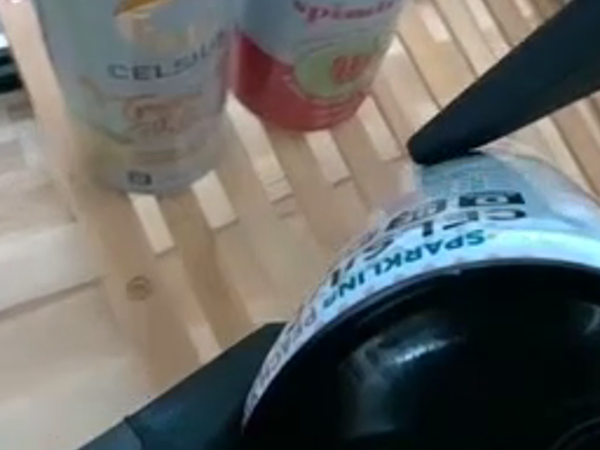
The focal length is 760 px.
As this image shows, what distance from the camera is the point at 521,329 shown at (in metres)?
0.072

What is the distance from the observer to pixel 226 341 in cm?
30.1

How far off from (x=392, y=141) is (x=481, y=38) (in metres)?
0.077

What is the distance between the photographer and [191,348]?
298 millimetres

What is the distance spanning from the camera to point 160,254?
0.309 metres

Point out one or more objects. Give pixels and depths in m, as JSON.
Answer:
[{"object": "tilted can", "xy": [469, 268], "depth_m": 0.073}]

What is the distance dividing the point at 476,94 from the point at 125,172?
0.598 ft

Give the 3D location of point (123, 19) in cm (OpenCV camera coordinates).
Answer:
(-4.4, -5.2, 20.2)

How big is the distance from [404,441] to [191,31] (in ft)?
0.549

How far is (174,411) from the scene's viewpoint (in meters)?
0.079

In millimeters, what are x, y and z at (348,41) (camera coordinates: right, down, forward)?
(18, -64, 264)

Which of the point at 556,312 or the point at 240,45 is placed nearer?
the point at 556,312

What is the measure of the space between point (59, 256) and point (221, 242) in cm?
19.5

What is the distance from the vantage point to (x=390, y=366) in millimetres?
75

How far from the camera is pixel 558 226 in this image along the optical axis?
3.20 inches

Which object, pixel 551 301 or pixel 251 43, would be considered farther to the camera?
pixel 251 43

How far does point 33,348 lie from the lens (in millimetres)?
456

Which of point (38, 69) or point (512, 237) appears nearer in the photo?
point (512, 237)
